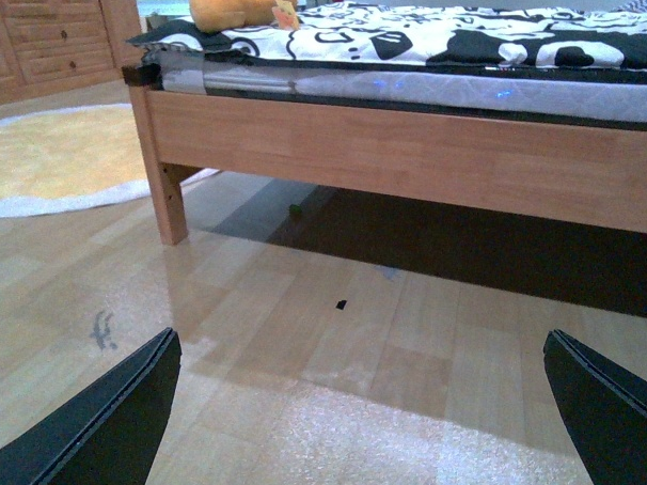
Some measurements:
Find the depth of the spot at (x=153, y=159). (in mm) 1024 millimeters
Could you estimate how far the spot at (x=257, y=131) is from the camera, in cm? 92.1 centimeters
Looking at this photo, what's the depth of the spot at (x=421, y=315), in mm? 900 millimeters
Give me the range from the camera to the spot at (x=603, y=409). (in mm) 81 millimeters
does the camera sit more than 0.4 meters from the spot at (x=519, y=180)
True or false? true
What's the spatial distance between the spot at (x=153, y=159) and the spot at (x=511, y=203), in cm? 80.7 centimeters
